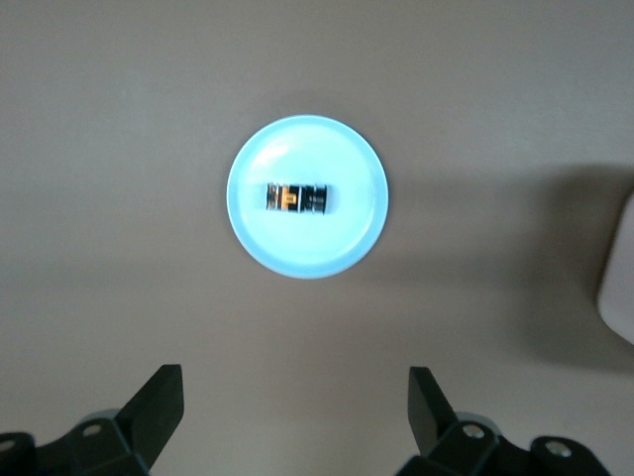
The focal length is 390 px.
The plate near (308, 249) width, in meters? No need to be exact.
0.19 m
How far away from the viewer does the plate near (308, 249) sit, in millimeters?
466 mm
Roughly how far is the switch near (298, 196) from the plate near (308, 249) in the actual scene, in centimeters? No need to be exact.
7 cm
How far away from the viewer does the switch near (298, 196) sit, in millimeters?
424 mm
